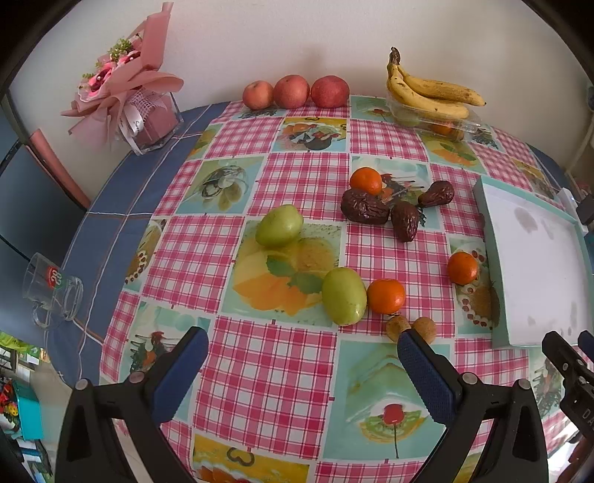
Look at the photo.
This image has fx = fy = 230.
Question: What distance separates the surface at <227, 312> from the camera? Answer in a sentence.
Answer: I'd estimate 22.0cm.

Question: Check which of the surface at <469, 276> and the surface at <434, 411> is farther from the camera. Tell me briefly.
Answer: The surface at <469, 276>, by depth.

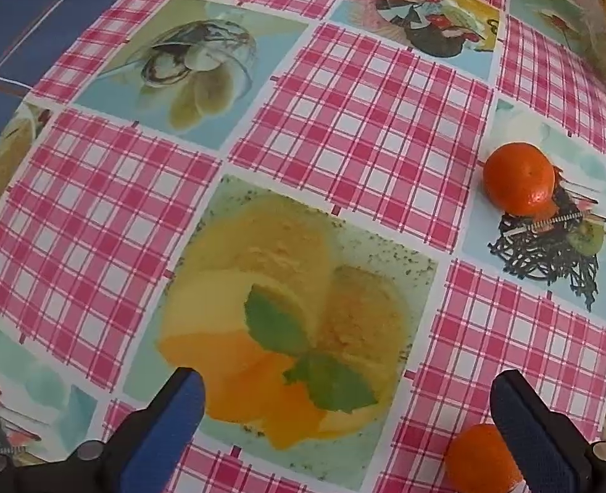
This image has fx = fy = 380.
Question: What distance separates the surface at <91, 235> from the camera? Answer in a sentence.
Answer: I'd estimate 17.0cm.

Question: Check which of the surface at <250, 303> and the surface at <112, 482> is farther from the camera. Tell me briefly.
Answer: The surface at <250, 303>, by depth.

